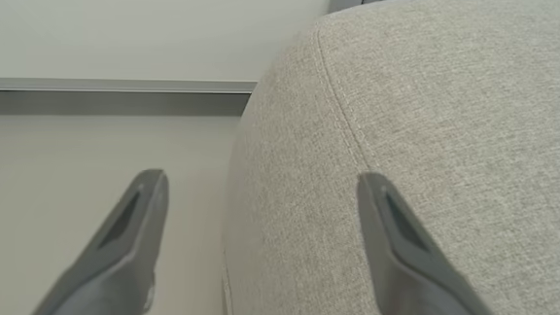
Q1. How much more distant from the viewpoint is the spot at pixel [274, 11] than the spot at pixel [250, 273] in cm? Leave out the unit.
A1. 29.3

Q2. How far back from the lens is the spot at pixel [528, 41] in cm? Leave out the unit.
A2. 26.2

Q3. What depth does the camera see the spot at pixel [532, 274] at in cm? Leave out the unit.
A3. 16.8

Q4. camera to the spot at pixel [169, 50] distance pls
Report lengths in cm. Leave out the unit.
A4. 58.9

